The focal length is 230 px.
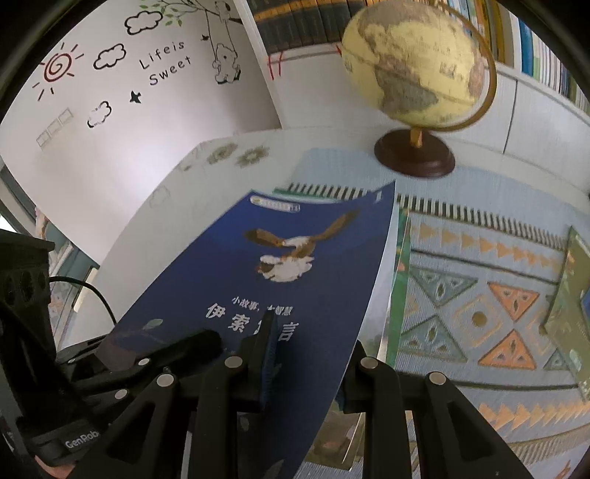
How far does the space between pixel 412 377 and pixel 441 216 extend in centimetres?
23.8

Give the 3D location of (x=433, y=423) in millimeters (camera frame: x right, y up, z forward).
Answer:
(41, -49, 46)

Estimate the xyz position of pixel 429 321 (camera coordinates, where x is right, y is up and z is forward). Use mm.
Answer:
(122, -57, 181)

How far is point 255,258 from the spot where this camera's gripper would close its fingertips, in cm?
7.3

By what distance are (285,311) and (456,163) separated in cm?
36.0

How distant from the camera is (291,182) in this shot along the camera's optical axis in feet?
1.117

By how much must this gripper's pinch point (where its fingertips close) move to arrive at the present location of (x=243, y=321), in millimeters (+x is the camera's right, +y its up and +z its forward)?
(-36, -2, 11)

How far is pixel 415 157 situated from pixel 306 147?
0.659 ft

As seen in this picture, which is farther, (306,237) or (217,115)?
(217,115)

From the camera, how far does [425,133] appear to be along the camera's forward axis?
30.0 centimetres

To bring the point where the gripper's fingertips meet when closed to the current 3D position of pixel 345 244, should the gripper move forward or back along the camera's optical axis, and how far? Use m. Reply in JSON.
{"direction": "forward", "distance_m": 0.026}

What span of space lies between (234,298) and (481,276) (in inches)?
9.53

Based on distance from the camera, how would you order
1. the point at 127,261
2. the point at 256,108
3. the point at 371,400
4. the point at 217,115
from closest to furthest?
the point at 371,400
the point at 127,261
the point at 217,115
the point at 256,108

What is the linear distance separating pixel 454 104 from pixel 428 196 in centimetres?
13.2

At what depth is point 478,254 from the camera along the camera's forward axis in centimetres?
19.8

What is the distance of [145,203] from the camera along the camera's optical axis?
1.562 ft

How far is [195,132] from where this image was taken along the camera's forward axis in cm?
134.5

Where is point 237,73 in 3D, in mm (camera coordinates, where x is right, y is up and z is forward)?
(-532, 1660, 1449)

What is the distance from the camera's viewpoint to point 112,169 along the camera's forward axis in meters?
0.894

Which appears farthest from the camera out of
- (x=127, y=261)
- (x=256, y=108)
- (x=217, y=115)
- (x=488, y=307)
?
(x=256, y=108)

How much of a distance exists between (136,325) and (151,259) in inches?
10.30

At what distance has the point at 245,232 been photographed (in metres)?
0.200

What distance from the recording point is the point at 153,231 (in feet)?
1.270

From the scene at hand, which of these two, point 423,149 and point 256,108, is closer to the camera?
point 423,149

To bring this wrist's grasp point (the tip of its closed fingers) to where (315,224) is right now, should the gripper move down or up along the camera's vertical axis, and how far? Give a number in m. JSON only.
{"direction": "up", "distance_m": 0.067}

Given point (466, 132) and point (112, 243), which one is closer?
point (466, 132)

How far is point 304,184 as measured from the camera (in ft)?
1.079
